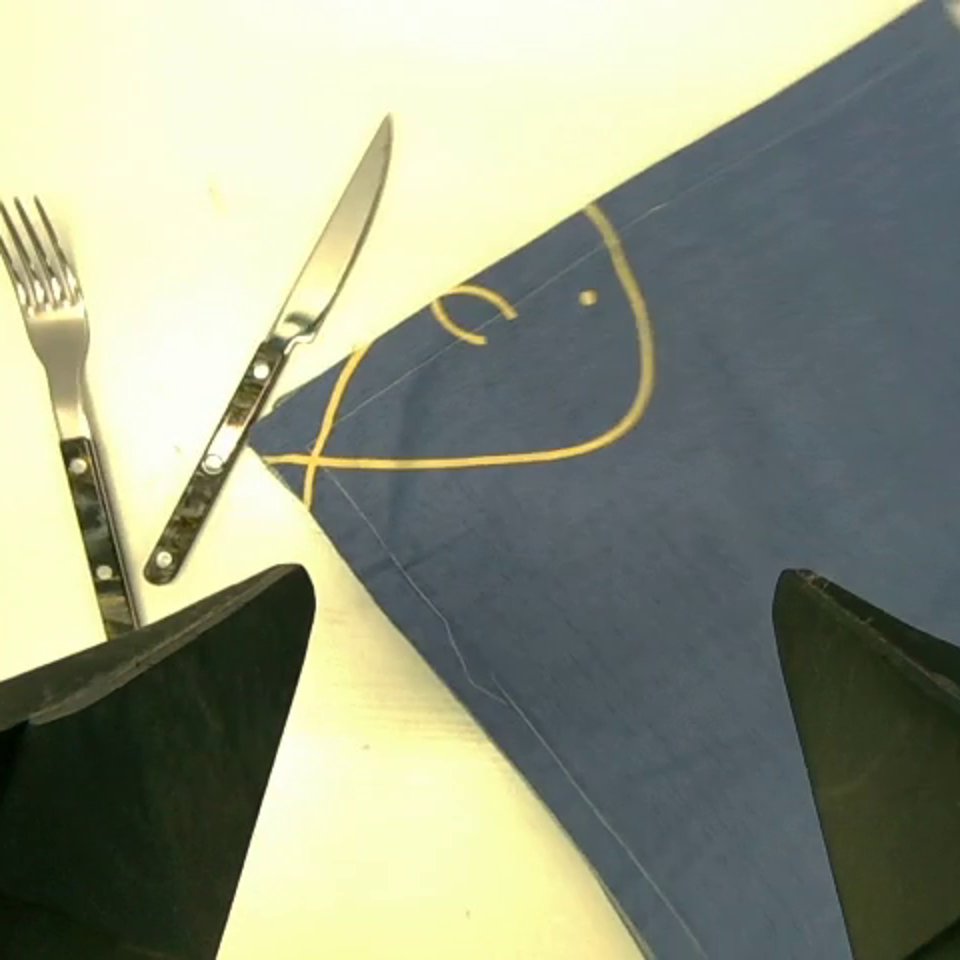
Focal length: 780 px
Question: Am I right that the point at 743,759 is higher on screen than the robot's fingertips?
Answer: No.

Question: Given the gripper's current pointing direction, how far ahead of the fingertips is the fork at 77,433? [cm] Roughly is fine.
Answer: Still 15 centimeters.

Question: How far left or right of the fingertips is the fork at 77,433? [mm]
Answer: 207 millimeters left, roughly.

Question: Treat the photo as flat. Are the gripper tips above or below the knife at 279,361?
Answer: The gripper tips appear below the knife at 279,361 in the photo.

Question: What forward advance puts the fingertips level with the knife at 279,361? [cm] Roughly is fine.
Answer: That'd be 18 centimeters.

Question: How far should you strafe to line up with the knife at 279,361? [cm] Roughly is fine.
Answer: Roughly 13 centimeters left.

